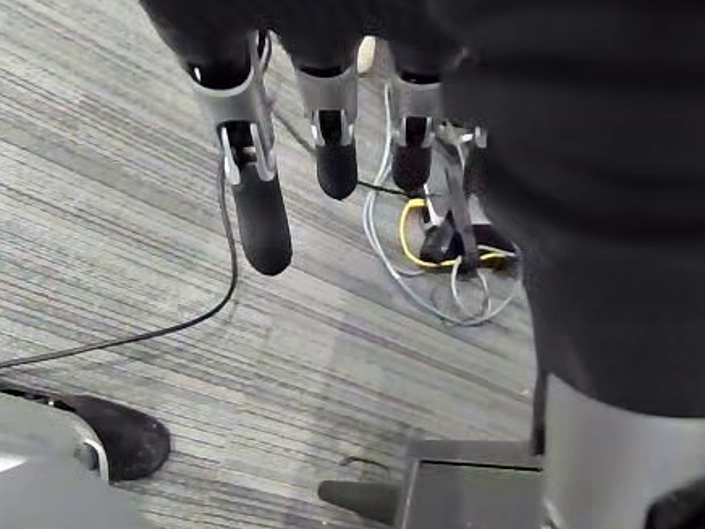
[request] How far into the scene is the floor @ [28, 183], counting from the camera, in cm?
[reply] 55.6
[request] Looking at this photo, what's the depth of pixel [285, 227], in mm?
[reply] 135
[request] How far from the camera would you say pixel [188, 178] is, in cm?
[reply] 62.5
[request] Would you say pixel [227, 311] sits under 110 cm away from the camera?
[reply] Yep
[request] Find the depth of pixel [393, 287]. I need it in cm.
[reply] 69.9
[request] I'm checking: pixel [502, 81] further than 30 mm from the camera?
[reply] Yep
